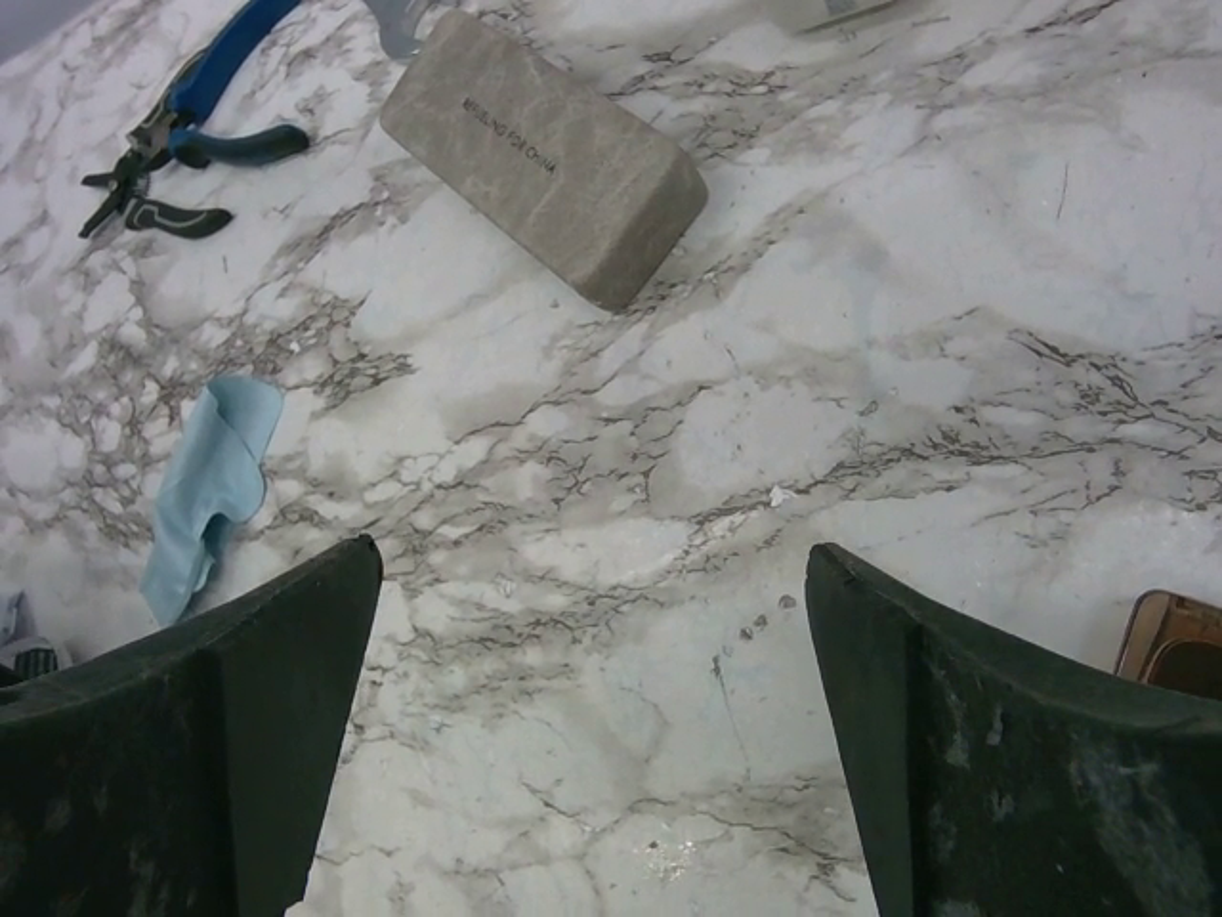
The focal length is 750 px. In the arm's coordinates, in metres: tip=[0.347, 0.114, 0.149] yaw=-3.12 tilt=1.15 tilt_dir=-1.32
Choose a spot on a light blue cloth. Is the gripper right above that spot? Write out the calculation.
Light blue cloth: pixel (210, 491)
Where the gripper would land: (780, 592)
Offset right in the picture ≈ -0.306 m
Offset up in the picture ≈ 0.067 m
Picture right, in the arm's axes = (cos(yaw), sin(yaw)) = (cos(-3.12), sin(-3.12)) = (-1.000, -0.022)
Picture up, in the arm's axes = (-sin(yaw), cos(yaw)) = (0.022, -1.000)
Move = offset right × picture right + offset up × picture up = -0.306 × (-1.000, -0.022) + 0.067 × (0.022, -1.000) = (0.307, -0.060) m
Goal = tip + move = (0.347, 0.114) + (0.307, -0.060) = (0.654, 0.054) m
Distance to move = √(0.307² + (-0.060)²) = 0.313 m
Lined up (within 0.02 m)? 0.313 ≥ 0.02, so no
